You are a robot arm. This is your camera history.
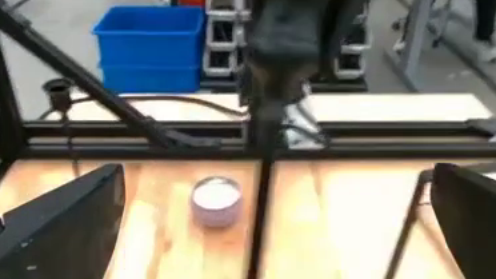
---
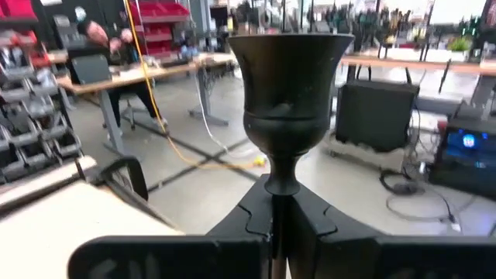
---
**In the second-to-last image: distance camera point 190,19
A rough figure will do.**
2473 mm

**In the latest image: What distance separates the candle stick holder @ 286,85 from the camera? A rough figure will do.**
74 mm

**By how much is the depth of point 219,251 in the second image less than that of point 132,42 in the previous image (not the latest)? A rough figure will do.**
2149 mm

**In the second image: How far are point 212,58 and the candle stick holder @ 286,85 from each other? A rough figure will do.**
2904 mm

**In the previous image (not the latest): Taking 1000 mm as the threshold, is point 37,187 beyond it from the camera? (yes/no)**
no

